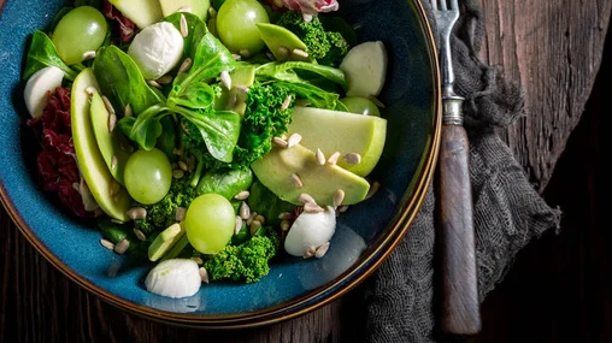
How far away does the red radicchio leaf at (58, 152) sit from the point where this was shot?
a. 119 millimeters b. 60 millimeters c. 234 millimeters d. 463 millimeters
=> d.
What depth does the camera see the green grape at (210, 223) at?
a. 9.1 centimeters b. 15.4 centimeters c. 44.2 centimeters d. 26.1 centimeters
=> c.
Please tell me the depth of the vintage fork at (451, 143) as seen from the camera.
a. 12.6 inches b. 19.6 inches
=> b.
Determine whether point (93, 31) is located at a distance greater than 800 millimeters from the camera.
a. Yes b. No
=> b.
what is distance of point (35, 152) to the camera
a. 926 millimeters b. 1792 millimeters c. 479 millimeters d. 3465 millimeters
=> c.
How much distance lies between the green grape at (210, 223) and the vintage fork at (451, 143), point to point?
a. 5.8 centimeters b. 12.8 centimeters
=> b.
